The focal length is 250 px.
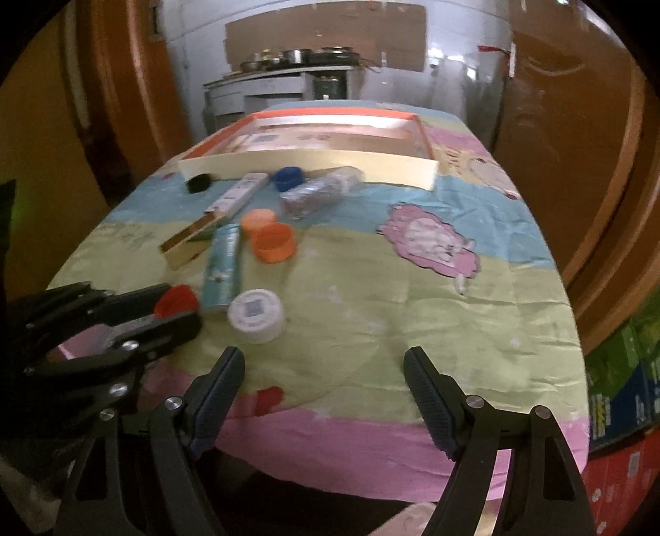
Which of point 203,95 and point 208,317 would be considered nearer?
point 208,317

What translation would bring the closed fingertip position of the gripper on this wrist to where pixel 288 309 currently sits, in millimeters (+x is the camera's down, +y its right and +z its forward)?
(-21, -23, 15)

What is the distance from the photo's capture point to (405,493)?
0.256ft

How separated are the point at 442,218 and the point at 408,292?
0.092m

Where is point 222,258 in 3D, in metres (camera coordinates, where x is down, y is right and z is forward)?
(-0.016, -0.070, 0.161)

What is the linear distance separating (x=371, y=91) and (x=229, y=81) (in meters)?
1.140

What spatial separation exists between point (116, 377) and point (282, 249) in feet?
0.414

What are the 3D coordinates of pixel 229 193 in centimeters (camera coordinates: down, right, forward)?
(-8.5, -9.3, 22.4)

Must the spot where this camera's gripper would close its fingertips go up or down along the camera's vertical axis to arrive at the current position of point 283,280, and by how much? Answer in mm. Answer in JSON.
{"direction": "up", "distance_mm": 38}

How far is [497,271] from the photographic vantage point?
0.514 ft

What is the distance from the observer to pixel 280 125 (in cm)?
40.0

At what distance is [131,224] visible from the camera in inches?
8.92

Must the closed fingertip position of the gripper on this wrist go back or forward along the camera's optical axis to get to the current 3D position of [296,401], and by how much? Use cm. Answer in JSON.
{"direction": "back", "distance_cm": 1.9}

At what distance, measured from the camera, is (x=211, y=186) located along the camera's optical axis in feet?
0.856

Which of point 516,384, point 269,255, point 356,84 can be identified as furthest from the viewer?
point 356,84

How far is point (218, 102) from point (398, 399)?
2.314 metres

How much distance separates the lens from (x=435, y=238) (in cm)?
17.9

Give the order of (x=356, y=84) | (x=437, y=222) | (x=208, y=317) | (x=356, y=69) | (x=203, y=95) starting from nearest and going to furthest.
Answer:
(x=208, y=317) < (x=437, y=222) < (x=356, y=69) < (x=356, y=84) < (x=203, y=95)

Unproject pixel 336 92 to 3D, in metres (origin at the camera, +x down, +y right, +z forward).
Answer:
(-1.350, 0.080, 1.446)

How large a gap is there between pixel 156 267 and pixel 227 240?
0.073m

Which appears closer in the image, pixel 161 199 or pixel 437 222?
pixel 437 222

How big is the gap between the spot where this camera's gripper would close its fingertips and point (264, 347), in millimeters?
34

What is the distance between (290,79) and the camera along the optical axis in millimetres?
1343

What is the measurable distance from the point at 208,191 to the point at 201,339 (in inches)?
7.50

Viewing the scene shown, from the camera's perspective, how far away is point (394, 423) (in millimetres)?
101

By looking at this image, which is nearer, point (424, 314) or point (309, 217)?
point (424, 314)

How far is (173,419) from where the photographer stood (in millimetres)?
62
